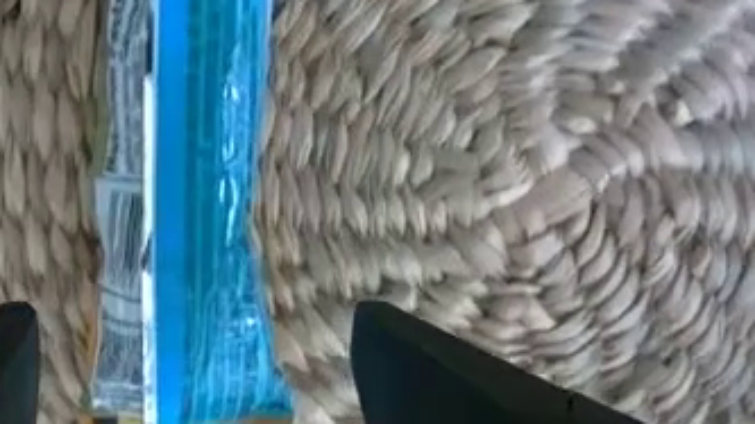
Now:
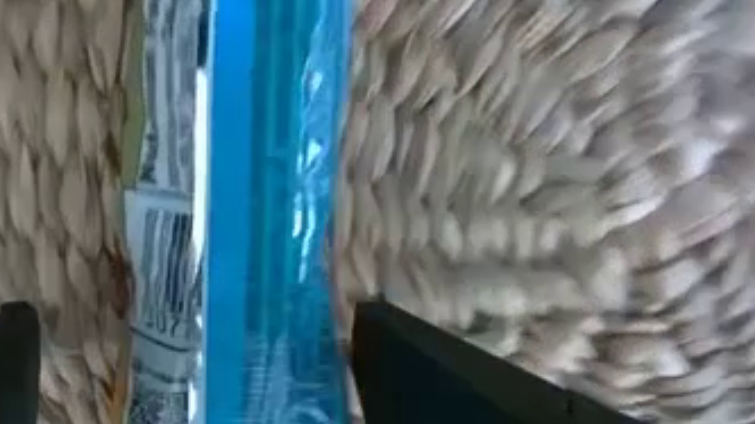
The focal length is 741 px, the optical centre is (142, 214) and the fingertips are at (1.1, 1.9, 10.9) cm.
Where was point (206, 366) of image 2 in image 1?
[156, 316]
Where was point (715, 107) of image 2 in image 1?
[570, 112]
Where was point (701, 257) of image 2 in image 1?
[562, 232]
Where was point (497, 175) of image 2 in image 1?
[396, 166]
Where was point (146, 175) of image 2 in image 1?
[110, 166]
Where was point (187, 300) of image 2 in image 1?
[140, 260]
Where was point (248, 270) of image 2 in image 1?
[185, 236]
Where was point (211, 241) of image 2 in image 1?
[158, 215]
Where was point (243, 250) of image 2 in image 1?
[181, 219]
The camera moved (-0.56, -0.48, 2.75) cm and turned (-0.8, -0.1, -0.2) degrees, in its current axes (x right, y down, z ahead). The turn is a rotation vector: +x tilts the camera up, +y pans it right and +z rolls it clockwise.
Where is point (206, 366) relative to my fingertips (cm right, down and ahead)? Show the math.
In image 1: (156, 316)
Lens distortion: small
Without the rotation = (156, 316) rotated by (0.8, 0.1, 0.2) degrees = (157, 306)
Parallax in y = 306 - 366 = -60 px
Pixels from centre = 306 - 214 = 92 px
Depth = (focal length * move down - pixels from centre * move ahead) / parallax = (741 * (-0.48) - 92 * 2.75) / (-60) = (-355.68 - 253) / (-60) = -608.68 / (-60) = 10.1 cm
Right of the camera = (x - centre x) * depth / focal length = (206 - 142) * 10.1 / 741 = 0.9 cm
Down from the camera = (y - centre y) * depth / focal length = (366 - 214) * 10.1 / 741 = 2.1 cm
From the fingertips = (right, down, depth) - fingertips = (0.9, 2.1, 10.1) - (1.1, 1.9, 10.9) = (-0.2, 0.2, -0.8) cm
Between the fingers? yes
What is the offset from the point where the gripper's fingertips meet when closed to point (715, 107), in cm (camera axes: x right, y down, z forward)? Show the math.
In image 1: (570, 112)
Lens distortion: small
Without the rotation = (570, 112) rotated by (0.8, 0.1, 0.2) degrees = (573, 103)
Parallax in x = 573 - 715 = -142 px
Pixels from centre = 573 - 142 = 431 px
Depth = (focal length * move right - pixels from centre * move ahead) / parallax = (741 * (-0.56) - 431 * 2.75) / (-142) = (-414.96 - 1185.25) / (-142) = -1600.21 / (-142) = 11.3 cm
Right of the camera ≈ 8.9 cm
Down from the camera ≈ -1.6 cm
From the fingertips = (right, down, depth) - fingertips = (8.9, -1.6, 11.3) - (1.1, 1.9, 10.9) = (7.8, -3.5, 0.4) cm
Between the fingers? no
